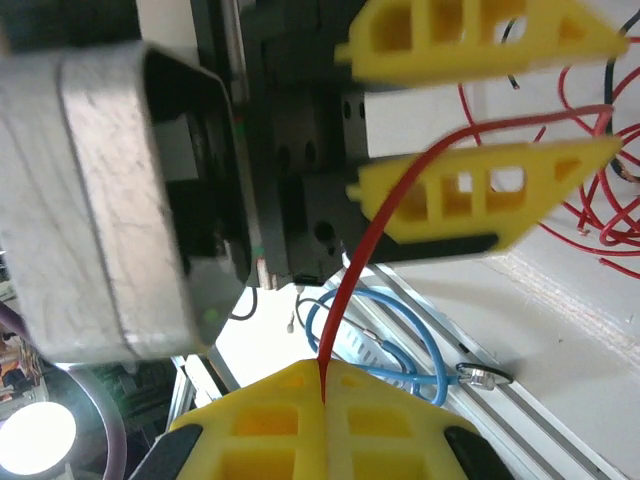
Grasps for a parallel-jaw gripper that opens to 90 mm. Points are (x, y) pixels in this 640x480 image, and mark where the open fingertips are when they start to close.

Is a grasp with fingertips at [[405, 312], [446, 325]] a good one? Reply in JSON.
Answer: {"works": false, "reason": "finger_hits_object"}

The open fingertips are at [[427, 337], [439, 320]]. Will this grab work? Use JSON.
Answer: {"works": true}

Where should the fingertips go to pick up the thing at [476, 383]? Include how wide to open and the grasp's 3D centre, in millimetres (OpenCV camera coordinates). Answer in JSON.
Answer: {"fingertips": [[419, 343], [441, 305]], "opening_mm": 49, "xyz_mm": [107, 81, 373]}

